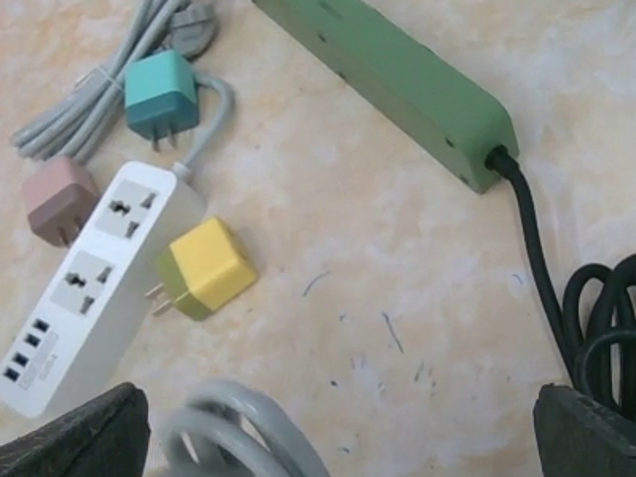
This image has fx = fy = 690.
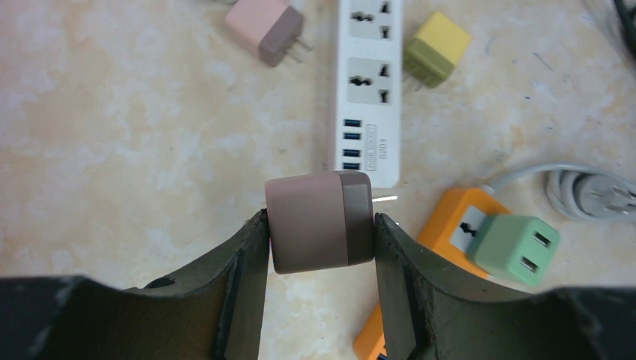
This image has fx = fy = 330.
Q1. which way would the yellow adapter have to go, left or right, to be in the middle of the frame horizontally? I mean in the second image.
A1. left

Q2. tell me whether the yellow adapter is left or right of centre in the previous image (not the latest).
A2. left

